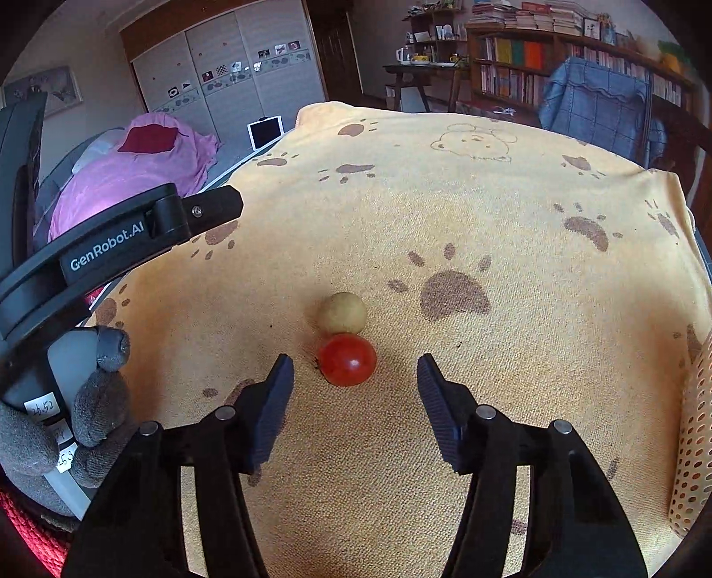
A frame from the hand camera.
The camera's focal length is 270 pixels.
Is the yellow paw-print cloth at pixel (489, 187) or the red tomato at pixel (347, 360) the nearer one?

the red tomato

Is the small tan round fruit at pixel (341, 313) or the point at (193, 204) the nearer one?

the point at (193, 204)

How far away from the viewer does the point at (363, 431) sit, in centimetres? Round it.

12 centimetres

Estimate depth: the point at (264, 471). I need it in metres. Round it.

0.11 metres

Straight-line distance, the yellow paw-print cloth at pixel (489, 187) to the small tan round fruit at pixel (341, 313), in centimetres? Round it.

18 centimetres

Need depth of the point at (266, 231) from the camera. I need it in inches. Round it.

9 inches

